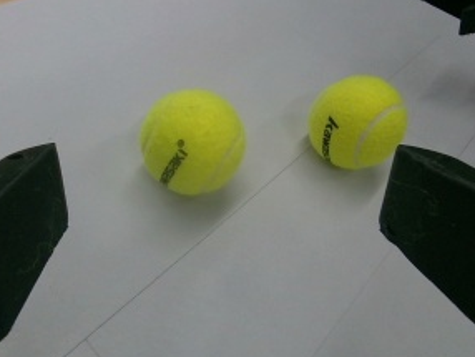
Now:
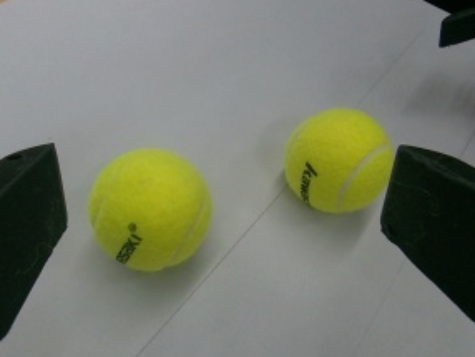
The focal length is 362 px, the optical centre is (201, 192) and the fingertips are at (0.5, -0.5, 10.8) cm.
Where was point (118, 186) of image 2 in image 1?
[171, 110]
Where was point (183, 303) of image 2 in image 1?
[213, 230]
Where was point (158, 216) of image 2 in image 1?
[203, 135]
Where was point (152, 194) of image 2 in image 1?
[200, 117]
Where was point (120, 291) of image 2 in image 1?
[159, 213]
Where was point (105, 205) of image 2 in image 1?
[158, 126]
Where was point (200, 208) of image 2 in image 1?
[237, 136]
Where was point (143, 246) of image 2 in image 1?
[188, 161]
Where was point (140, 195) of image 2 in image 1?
[189, 117]
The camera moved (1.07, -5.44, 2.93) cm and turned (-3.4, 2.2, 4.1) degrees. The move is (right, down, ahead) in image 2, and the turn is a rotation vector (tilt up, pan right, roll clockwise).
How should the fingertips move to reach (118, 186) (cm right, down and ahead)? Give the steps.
In image 1: (171, 110)
Lens distortion: small
Corrected for the turn = (171, 110) rotated by (3.4, -2.2, -4.1) degrees = (150, 90)
Parallax in y = 90 - 186 = -96 px
Pixels from centre = 90 - 192 = -102 px
Depth = (focal length * move down - pixels from centre * move ahead) / parallax = (362 * (-5.44) - (-102) * 2.93) / (-96) = (-1969.28 - (-298.86)) / (-96) = -1670.42 / (-96) = 17.4 cm
Right of the camera = (x - centre x) * depth / focal length = (118 - 201) * 17.4 / 362 = -4.0 cm
Down from the camera = (y - centre y) * depth / focal length = (186 - 192) * 17.4 / 362 = -0.3 cm
Offset = (right, down, depth) - fingertips = (-4.0, -0.3, 17.4) - (0.5, -0.5, 10.8) = (-4.5, 0.2, 6.6) cm
Would closing now pinch that exact spot? no
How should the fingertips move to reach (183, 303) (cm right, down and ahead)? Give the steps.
In image 1: (213, 230)
Lens distortion: small
Corrected for the turn = (213, 230) rotated by (3.4, -2.2, -4.1) degrees = (201, 208)
Parallax in y = 208 - 303 = -95 px
Pixels from centre = 208 - 192 = 16 px
Depth = (focal length * move down - pixels from centre * move ahead) / parallax = (362 * (-5.44) - 16 * 2.93) / (-95) = (-1969.28 - 46.88) / (-95) = -2016.16 / (-95) = 21.2 cm
Right of the camera = (x - centre x) * depth / focal length = (183 - 201) * 21.2 / 362 = -1.1 cm
Down from the camera = (y - centre y) * depth / focal length = (303 - 192) * 21.2 / 362 = 6.5 cm
Offset = (right, down, depth) - fingertips = (-1.1, 6.5, 21.2) - (0.5, -0.5, 10.8) = (-1.6, 7.0, 10.4) cm
Would closing now pinch that exact spot? no
